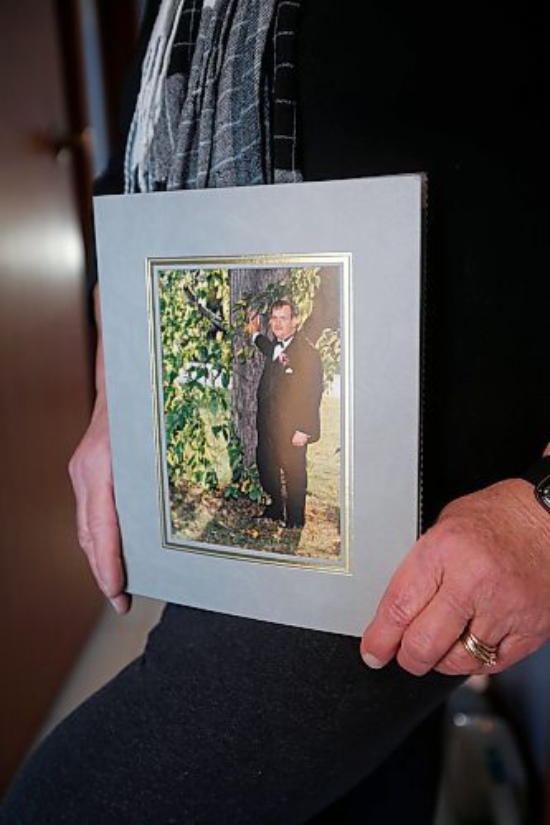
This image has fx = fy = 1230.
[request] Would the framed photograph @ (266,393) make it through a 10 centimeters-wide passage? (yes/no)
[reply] No.
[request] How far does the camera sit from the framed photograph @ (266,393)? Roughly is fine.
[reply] 70 centimeters.
